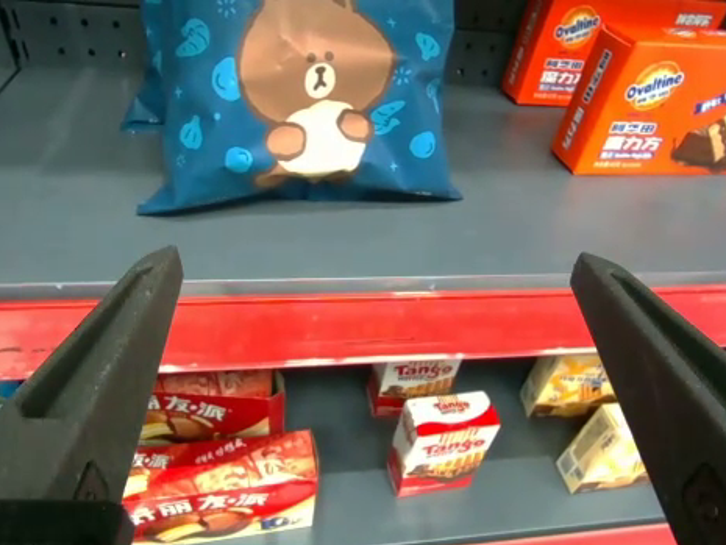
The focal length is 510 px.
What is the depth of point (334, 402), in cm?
69.6
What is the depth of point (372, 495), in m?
0.622
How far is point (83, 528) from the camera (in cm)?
5.9
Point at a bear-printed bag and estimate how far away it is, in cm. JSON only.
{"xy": [303, 78], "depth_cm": 29.2}
